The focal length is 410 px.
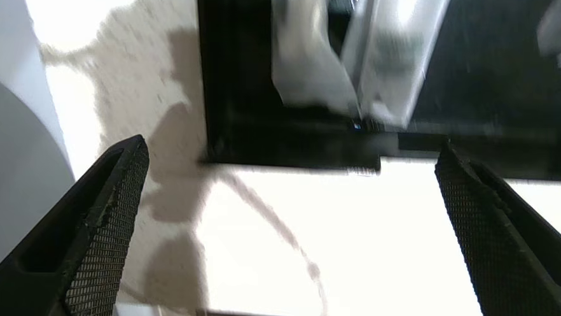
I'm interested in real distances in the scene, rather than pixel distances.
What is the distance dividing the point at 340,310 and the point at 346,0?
222 mm

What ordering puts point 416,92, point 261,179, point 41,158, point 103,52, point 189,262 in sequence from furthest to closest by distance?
point 41,158, point 189,262, point 261,179, point 103,52, point 416,92

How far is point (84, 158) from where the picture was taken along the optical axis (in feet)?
0.86

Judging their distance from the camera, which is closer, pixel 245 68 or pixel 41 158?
pixel 245 68

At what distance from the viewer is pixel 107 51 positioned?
0.759 feet

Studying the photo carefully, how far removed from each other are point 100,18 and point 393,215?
210mm

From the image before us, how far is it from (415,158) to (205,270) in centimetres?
17.9

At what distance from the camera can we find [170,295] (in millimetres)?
322

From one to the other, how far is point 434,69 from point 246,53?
0.10 meters

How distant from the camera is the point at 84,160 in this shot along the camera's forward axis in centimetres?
26.5

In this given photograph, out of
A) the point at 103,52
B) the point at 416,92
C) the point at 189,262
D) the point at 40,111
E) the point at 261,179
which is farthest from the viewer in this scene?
the point at 40,111

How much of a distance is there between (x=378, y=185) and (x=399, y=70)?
8.6 centimetres

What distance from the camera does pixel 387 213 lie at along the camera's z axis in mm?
272

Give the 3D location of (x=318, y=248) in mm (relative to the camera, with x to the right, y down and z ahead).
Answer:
(27, 62, 289)

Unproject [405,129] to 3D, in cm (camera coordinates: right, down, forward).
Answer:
(6.5, -1.5, 22.2)

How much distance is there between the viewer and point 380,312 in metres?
0.31

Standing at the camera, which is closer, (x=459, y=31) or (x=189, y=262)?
(x=459, y=31)

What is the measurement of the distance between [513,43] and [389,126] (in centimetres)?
6.9

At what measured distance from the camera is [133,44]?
0.751 feet

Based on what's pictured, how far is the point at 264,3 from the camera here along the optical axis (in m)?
0.21

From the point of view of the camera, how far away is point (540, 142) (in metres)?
0.21

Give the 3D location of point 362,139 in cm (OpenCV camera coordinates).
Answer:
(4.2, -0.9, 21.8)

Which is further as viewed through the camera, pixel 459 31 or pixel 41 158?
pixel 41 158
